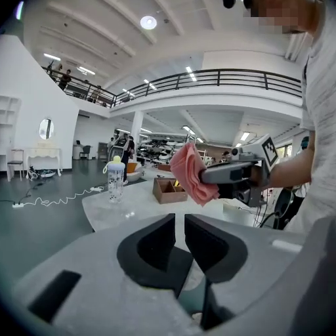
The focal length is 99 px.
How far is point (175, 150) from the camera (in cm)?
273.0
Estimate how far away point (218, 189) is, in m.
0.17
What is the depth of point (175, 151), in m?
2.73
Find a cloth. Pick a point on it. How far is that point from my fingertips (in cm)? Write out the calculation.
Where the fingertips would meet: at (188, 211), depth ~ 11.0 cm
Cloth: at (191, 175), depth ~ 16.9 cm
Ahead = object depth - fingertip depth = 16.9 - 11.0 = 5.9 cm
Right of the fingertips ~ 0.9 cm
Down from the fingertips ~ -3.6 cm
Distance = sqrt(ahead**2 + right**2 + down**2) = sqrt(5.9**2 + 0.9**2 + (-3.6)**2) = 7.0 cm
